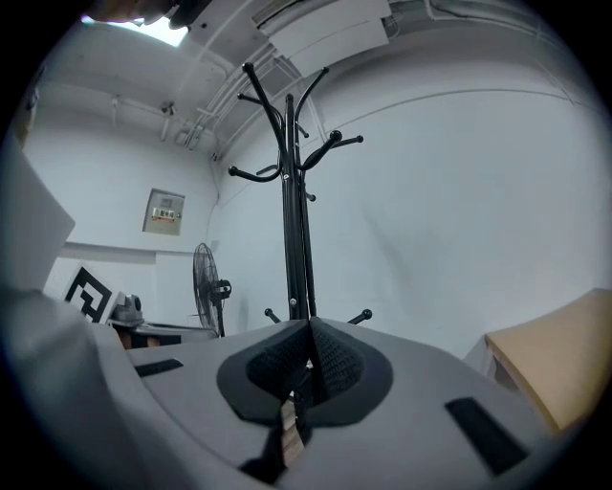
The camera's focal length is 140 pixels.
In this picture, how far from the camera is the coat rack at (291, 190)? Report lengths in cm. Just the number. 28.9
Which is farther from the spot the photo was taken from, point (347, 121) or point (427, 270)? point (347, 121)
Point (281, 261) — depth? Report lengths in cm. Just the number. 109.3
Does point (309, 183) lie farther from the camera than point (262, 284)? nope
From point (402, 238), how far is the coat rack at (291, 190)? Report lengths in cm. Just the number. 62.3
